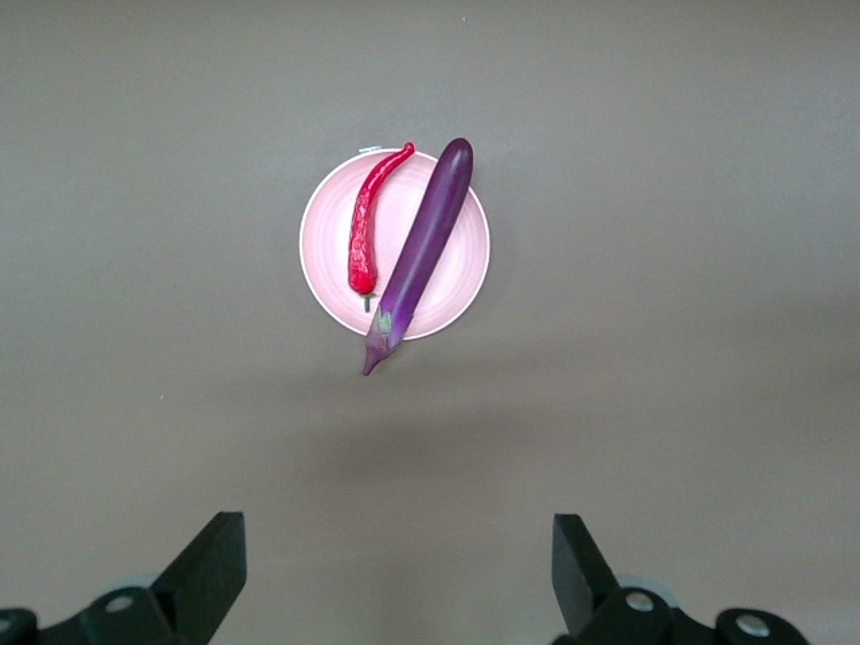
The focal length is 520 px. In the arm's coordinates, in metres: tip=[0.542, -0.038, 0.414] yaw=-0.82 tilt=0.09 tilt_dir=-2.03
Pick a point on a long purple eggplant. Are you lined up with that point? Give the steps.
Long purple eggplant: pixel (449, 182)
Going straight down, the gripper lands at: (412, 320)
Error right in the picture: about 0.040 m
Error up in the picture: about 0.141 m
Picture right, in the arm's axes = (cos(yaw), sin(yaw)) = (cos(-0.82), sin(-0.82)) = (0.682, -0.731)
Picture up, in the arm's axes = (-sin(yaw), cos(yaw)) = (0.731, 0.682)
Move = error right * picture right + error up * picture up = 0.040 * (0.682, -0.731) + 0.141 * (0.731, 0.682) = (0.130, 0.067) m
New position = tip + move = (0.542, -0.038) + (0.130, 0.067) = (0.672, 0.029) m
Length of the move = sqrt(0.130^2 + 0.067^2) = 0.146 m
Lined up (within 0.02 m)? 0.146 >= 0.02, so no
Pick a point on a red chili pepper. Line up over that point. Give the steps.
Red chili pepper: pixel (363, 258)
Going straight down, the gripper lands at: (412, 320)
Error right in the picture: about -0.048 m
Error up in the picture: about 0.069 m
Picture right, in the arm's axes = (cos(yaw), sin(yaw)) = (cos(-0.82), sin(-0.82)) = (0.682, -0.731)
Picture up, in the arm's axes = (-sin(yaw), cos(yaw)) = (0.731, 0.682)
Move = error right * picture right + error up * picture up = -0.048 * (0.682, -0.731) + 0.069 * (0.731, 0.682) = (0.018, 0.082) m
New position = tip + move = (0.542, -0.038) + (0.018, 0.082) = (0.560, 0.044) m
Length of the move = sqrt(0.018^2 + 0.082^2) = 0.084 m
Lined up before the move (within 0.02 m)? 0.084 >= 0.02, so no
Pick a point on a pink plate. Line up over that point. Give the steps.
Pink plate: pixel (324, 235)
Going straight down, the gripper lands at: (412, 320)
Error right in the picture: about -0.090 m
Error up in the picture: about 0.092 m
Picture right, in the arm's axes = (cos(yaw), sin(yaw)) = (cos(-0.82), sin(-0.82)) = (0.682, -0.731)
Picture up, in the arm's axes = (-sin(yaw), cos(yaw)) = (0.731, 0.682)
Move = error right * picture right + error up * picture up = -0.090 * (0.682, -0.731) + 0.092 * (0.731, 0.682) = (0.006, 0.129) m
New position = tip + move = (0.542, -0.038) + (0.006, 0.129) = (0.548, 0.091) m
Length of the move = sqrt(0.006^2 + 0.129^2) = 0.129 m
Lined up before the move (within 0.02 m)? 0.129 >= 0.02, so no
